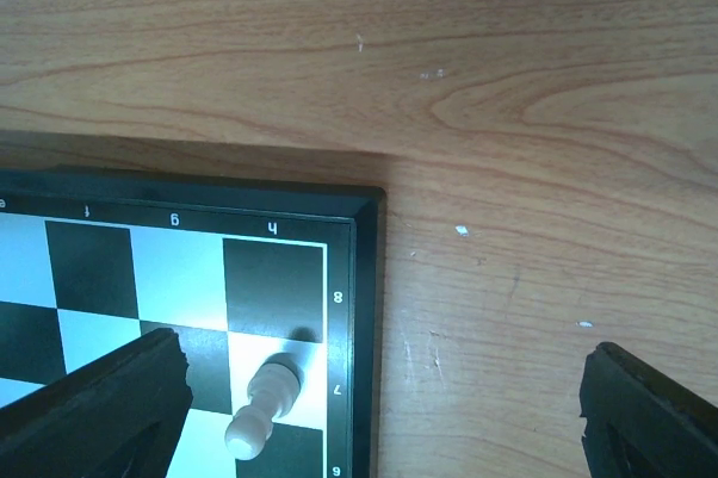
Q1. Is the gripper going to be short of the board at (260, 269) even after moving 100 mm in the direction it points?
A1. No.

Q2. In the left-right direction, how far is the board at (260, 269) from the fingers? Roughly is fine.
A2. Left: 39 mm.

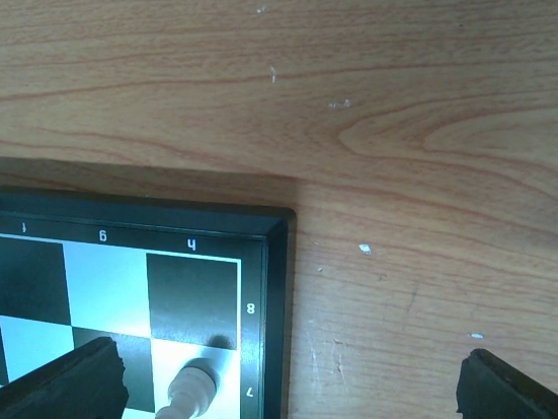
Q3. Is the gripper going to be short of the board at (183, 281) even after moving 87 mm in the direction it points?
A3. No.

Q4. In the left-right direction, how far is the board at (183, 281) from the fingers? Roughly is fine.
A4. Left: 36 mm.

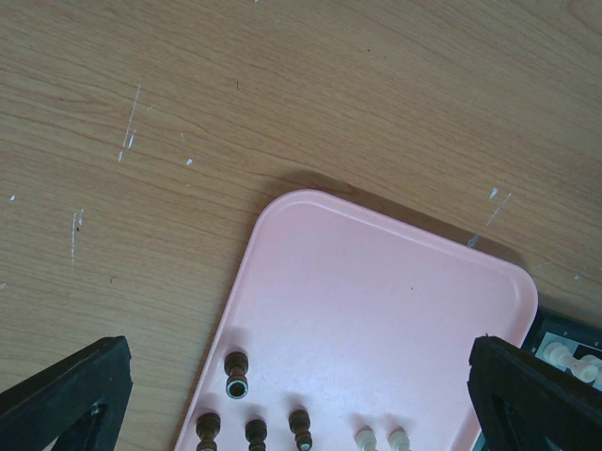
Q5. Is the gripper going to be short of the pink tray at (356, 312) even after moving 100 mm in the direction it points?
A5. Yes.

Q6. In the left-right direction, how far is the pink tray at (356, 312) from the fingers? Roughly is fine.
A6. Right: 40 mm.

